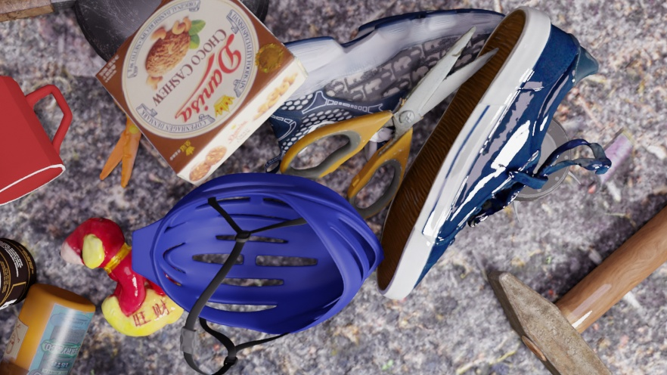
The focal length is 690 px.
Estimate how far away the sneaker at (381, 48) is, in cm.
69.0
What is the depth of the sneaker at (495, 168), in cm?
65.9
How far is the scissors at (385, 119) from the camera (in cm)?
64.6
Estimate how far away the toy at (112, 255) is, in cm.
70.3
